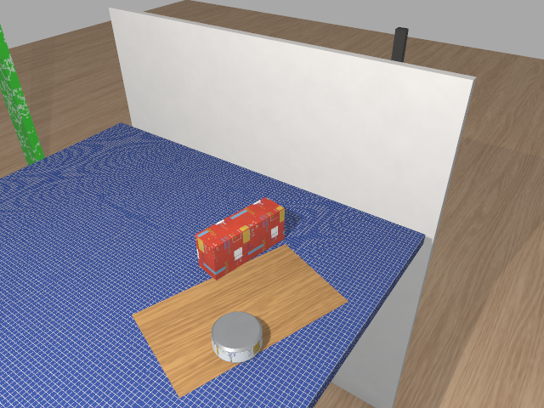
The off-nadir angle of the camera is 54 deg.
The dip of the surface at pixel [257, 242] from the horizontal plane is 90 deg.
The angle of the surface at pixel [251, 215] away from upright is 90 deg.
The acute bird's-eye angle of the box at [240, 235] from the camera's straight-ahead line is 48 deg.
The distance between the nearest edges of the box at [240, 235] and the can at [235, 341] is 11.4 cm.
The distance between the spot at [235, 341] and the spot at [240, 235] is 22.1 cm.
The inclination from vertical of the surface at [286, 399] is 90 deg.
